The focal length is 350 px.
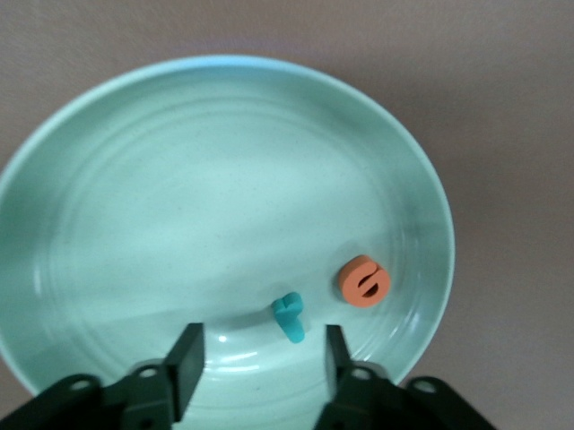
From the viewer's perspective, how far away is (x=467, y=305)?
205mm

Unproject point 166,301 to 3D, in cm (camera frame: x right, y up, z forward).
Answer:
(-6.0, -4.2, 17.0)

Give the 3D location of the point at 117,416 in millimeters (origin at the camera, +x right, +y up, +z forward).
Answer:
(-51, -60, 102)

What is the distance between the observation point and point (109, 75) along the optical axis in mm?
134

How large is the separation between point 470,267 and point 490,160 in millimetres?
61

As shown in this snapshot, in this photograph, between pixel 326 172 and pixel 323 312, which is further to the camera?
pixel 323 312

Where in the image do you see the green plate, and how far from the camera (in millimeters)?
[108, 224], 151 millimeters

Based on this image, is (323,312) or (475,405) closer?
(323,312)

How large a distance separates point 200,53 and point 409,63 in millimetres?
88

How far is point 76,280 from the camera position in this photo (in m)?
0.155

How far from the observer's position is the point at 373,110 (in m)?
0.130

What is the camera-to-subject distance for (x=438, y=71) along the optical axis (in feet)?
0.499

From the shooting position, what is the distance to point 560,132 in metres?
0.172

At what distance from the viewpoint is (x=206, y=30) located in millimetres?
133

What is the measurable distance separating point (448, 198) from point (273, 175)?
0.091 meters

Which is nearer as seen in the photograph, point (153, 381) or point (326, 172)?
point (153, 381)

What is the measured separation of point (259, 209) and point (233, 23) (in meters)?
0.077

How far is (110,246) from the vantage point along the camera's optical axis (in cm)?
15.5
